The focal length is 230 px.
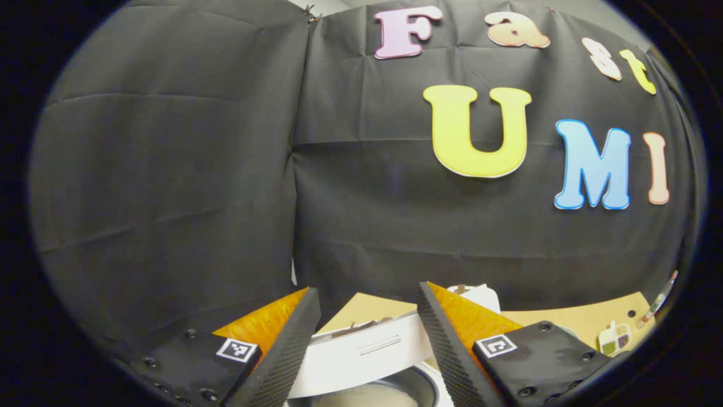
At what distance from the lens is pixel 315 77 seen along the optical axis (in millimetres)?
708

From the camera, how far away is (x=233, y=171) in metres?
0.590

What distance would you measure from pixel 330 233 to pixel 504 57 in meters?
0.883

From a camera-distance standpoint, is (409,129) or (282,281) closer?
(409,129)

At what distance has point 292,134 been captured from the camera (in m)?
0.764

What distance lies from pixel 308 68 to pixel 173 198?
70.0 centimetres

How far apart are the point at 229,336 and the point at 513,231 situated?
2.227 ft

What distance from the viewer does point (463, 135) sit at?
1.801 ft

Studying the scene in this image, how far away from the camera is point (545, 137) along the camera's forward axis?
455 millimetres

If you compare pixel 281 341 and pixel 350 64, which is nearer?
pixel 281 341

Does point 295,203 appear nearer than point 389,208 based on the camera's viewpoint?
No

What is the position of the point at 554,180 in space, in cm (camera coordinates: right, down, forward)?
(53.8, -6.3, 46.0)

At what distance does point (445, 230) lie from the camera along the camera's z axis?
621 mm

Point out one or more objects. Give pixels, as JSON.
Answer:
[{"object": "white rice cooker", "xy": [369, 351]}]

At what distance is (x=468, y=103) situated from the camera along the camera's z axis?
52.2cm

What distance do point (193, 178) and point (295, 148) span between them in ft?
1.282

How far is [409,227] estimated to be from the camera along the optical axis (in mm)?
659

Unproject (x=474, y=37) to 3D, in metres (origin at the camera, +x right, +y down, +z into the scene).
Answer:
(0.363, -0.596, 0.468)
